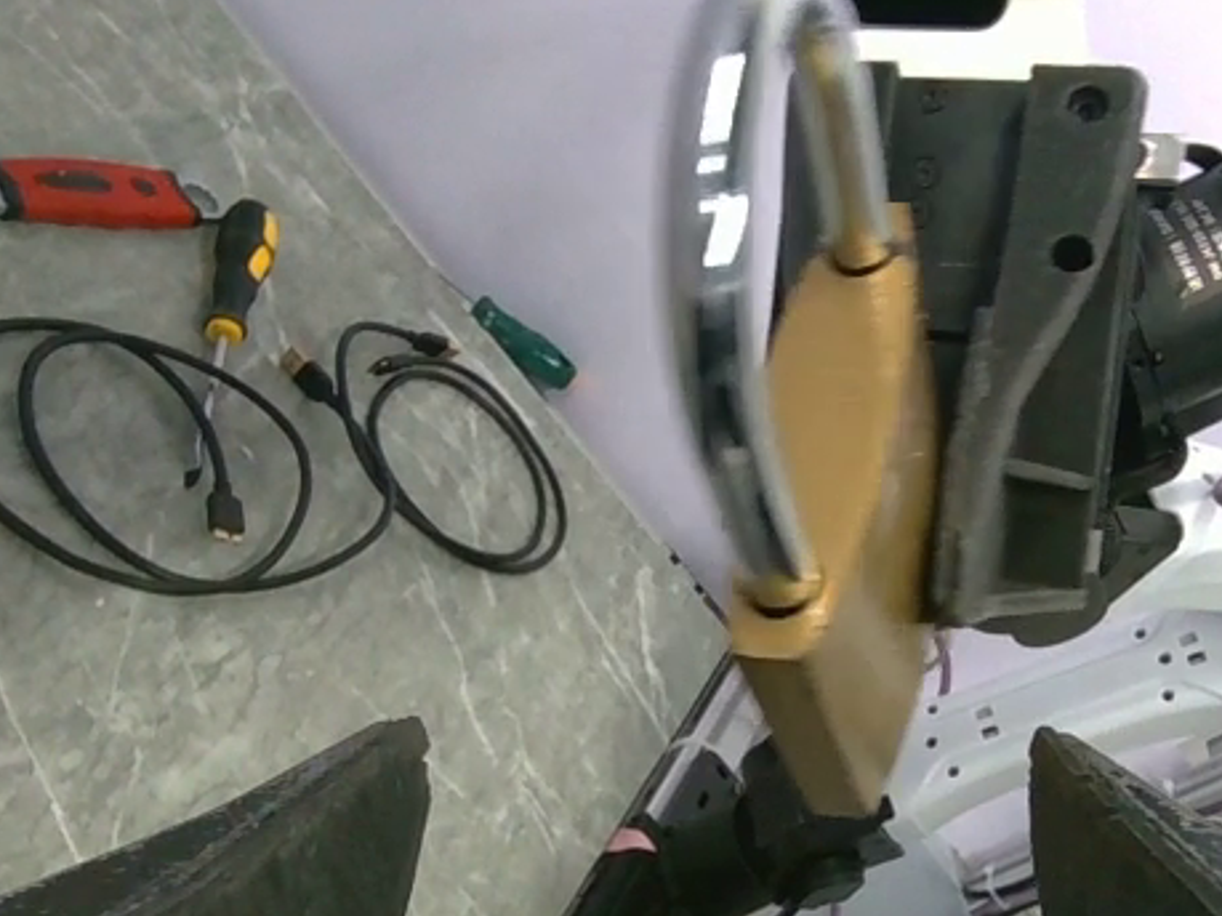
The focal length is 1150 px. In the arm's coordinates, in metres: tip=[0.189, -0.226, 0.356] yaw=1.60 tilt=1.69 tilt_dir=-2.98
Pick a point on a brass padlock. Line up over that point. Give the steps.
Brass padlock: pixel (818, 419)
Where the gripper would land: (725, 749)
Error right in the image: about -0.023 m, ignoring height (the point only appears right of the landing spot because of the viewpoint)
Error up in the image: about 0.014 m
Image right, in the arm's axes = (cos(yaw), sin(yaw)) = (cos(1.60), sin(1.60)) = (-0.029, 1.000)
Image up, in the arm's axes = (-sin(yaw), cos(yaw)) = (-1.000, -0.029)
Move = error right * image right + error up * image up = -0.023 * (-0.029, 1.000) + 0.014 * (-1.000, -0.029) = (-0.013, -0.023) m
New position = tip + move = (0.189, -0.226) + (-0.013, -0.023) = (0.176, -0.249) m
Distance to move = sqrt((-0.013)^2 + (-0.023)^2) = 0.026 m
Already lined up (within 0.02 m)? 0.026 >= 0.02, so no
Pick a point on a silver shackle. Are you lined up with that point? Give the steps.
Silver shackle: pixel (778, 22)
Where the gripper would land: (725, 749)
Error right in the image: about -0.059 m, ignoring height (the point only appears right of the landing spot because of the viewpoint)
Error up in the image: about 0.003 m
Image right, in the arm's axes = (cos(yaw), sin(yaw)) = (cos(1.60), sin(1.60)) = (-0.029, 1.000)
Image up, in the arm's axes = (-sin(yaw), cos(yaw)) = (-1.000, -0.029)
Move = error right * image right + error up * image up = -0.059 * (-0.029, 1.000) + 0.003 * (-1.000, -0.029) = (-0.001, -0.059) m
New position = tip + move = (0.189, -0.226) + (-0.001, -0.059) = (0.188, -0.285) m
Distance to move = sqrt((-0.001)^2 + (-0.059)^2) = 0.059 m
Lined up (within 0.02 m)? 0.059 >= 0.02, so no
